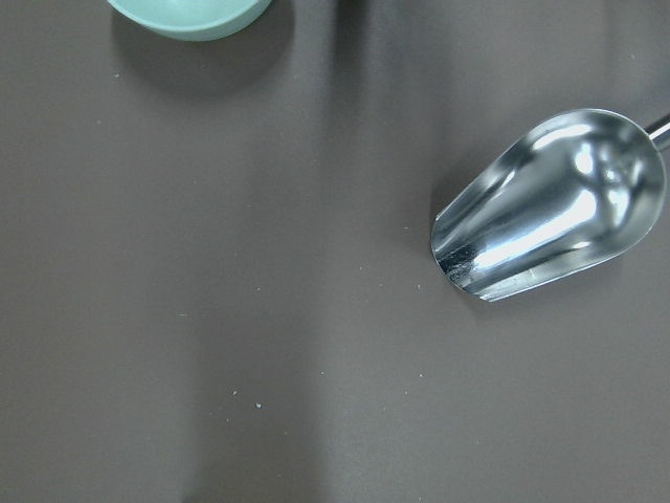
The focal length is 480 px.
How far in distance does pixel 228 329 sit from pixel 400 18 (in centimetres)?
25.6

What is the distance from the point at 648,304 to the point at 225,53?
0.35 meters

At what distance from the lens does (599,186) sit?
12.45 inches

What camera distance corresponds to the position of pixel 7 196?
35.3 centimetres

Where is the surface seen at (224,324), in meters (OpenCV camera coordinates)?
(-0.080, 0.053, 0.348)

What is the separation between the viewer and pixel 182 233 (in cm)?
35.0

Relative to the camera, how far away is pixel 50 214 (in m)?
0.35

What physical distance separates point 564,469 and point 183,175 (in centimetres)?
34.2

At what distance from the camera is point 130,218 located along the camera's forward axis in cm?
35.1

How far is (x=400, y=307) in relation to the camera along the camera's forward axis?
0.34 meters

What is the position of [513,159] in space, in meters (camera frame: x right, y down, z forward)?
(0.116, -0.059, 0.318)

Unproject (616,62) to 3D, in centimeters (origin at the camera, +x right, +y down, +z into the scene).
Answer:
(20.0, -13.4, 34.5)

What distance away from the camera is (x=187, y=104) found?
13.89 inches

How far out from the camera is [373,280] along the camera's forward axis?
1.135ft

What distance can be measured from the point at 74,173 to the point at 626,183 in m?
0.38

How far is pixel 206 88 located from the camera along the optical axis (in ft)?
1.16

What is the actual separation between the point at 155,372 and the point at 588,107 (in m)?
0.36

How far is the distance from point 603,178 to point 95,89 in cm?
36.0
